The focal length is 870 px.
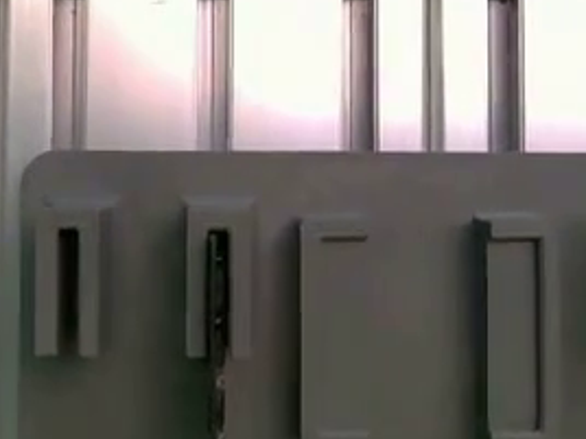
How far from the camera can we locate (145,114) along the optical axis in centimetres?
23.2

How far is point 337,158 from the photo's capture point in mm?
232

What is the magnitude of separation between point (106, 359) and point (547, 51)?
0.146 metres

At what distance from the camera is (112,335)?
22.8 centimetres

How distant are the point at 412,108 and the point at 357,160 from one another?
0.075ft

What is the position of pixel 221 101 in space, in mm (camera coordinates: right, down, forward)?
(-20, -32, 236)

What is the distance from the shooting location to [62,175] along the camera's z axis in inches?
8.86

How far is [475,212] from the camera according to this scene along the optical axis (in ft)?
0.778

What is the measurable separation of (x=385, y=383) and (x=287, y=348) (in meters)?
0.028

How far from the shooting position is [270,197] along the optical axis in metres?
0.230

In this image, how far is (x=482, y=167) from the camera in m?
0.237

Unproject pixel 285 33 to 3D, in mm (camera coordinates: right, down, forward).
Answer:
(-2, -51, 235)

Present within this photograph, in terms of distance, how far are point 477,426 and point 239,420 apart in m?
0.063

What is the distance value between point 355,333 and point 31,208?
0.296 feet

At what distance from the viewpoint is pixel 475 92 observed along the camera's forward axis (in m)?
0.242

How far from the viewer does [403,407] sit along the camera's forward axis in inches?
9.36

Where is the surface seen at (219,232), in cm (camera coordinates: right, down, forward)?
(-1.8, 0.3, 21.3)

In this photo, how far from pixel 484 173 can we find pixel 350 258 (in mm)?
44
